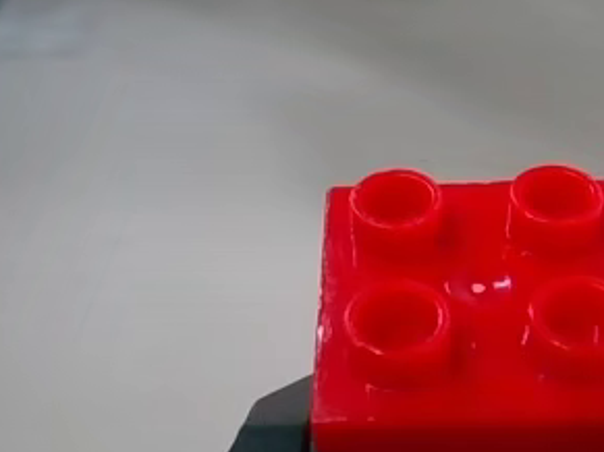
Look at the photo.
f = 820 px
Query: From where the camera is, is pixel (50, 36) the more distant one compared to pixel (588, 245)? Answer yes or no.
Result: Yes
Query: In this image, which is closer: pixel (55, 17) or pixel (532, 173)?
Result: Pixel (532, 173) is nearer.
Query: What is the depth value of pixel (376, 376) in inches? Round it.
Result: Roughly 3 inches from the viewpoint.
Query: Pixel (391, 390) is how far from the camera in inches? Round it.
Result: Somewhere near 3 inches.
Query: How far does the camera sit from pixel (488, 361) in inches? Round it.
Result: That's 3 inches.
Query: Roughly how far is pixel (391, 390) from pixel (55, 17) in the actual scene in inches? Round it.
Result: About 7 inches, straight-line.
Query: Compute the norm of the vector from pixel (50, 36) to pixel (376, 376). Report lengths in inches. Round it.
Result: 7 inches or so.
